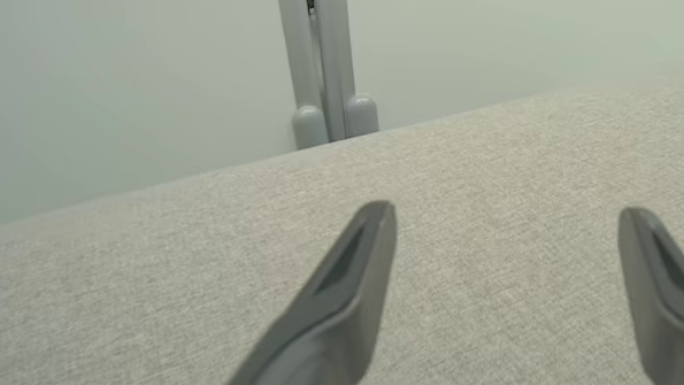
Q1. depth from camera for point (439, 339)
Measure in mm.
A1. roughly 202 mm

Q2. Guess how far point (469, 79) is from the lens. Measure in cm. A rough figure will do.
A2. roughly 80 cm

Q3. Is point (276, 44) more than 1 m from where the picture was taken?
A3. no

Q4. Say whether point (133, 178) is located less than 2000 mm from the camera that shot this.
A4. yes

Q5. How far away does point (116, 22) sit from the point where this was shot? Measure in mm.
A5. roughly 624 mm

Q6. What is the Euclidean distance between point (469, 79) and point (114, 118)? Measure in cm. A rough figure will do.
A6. roughly 44 cm

